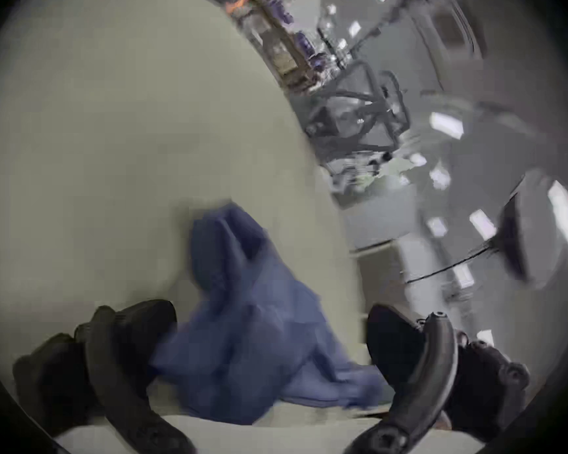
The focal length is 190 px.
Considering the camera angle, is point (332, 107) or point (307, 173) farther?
point (332, 107)

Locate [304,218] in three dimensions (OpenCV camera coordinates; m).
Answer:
(0.043, -0.018, 0.387)

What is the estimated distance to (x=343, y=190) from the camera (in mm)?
3819

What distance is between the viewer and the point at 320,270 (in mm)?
411

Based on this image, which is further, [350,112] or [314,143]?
[314,143]

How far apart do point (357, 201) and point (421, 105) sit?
15.514 feet

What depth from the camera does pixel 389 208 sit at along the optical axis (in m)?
3.132

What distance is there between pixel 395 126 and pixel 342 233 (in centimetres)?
71.1

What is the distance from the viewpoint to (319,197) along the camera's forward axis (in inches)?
25.22

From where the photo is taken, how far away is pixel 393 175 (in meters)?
3.527

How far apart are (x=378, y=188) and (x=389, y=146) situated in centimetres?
285.7

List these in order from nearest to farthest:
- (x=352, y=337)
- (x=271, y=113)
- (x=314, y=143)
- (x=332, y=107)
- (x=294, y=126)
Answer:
1. (x=271, y=113)
2. (x=294, y=126)
3. (x=352, y=337)
4. (x=332, y=107)
5. (x=314, y=143)

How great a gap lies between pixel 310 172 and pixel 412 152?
21.330 ft

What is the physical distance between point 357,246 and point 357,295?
2693 mm

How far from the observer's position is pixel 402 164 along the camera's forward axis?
3.465m

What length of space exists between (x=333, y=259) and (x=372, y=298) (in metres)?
0.766

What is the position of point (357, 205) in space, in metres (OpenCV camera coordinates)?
(1.350, -0.385, 3.250)

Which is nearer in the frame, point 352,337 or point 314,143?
point 352,337

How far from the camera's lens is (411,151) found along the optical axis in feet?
16.365

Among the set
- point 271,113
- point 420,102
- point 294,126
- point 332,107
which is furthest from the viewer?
point 420,102

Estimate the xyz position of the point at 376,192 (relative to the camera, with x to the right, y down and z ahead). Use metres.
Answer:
(1.787, -0.647, 3.274)

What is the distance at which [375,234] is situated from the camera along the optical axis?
3.473 meters

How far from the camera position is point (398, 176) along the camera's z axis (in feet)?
11.154
